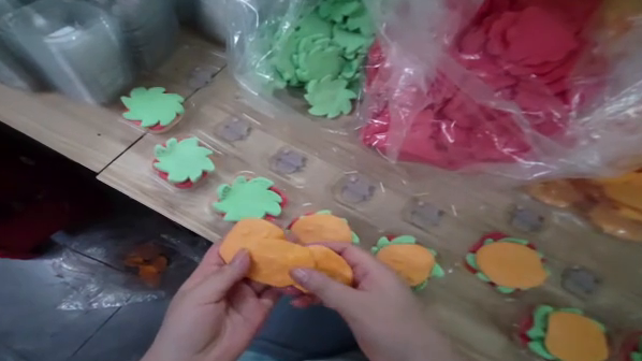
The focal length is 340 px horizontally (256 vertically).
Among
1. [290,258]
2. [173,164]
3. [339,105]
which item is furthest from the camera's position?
[339,105]

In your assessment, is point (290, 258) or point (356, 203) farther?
point (356, 203)

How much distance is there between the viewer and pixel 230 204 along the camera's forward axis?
1.104ft

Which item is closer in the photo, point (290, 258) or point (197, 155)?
point (290, 258)

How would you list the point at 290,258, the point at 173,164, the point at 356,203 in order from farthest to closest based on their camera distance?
the point at 356,203 → the point at 173,164 → the point at 290,258

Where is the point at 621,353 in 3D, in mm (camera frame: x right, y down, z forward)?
(271, 218, 392)

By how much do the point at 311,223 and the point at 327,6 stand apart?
338 millimetres

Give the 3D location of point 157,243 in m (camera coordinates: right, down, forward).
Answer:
(-0.467, 0.240, 0.878)

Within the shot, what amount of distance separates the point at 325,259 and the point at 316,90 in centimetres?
27.5

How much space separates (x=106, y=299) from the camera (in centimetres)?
86.9

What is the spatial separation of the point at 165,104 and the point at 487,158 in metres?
0.375

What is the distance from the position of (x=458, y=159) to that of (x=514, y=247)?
13.1 cm

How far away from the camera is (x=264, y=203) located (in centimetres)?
34.6

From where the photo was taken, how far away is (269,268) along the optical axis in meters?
0.259

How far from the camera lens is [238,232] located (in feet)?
0.888

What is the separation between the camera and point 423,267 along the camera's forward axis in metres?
0.356

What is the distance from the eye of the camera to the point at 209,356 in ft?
0.708

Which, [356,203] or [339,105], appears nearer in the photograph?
[356,203]

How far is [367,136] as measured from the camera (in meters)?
0.420

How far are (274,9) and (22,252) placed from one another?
3.492 ft

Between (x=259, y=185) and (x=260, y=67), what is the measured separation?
179mm

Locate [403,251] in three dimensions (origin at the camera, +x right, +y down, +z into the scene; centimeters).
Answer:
(7.5, 9.2, 35.4)

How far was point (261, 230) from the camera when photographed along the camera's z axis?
26.5 cm
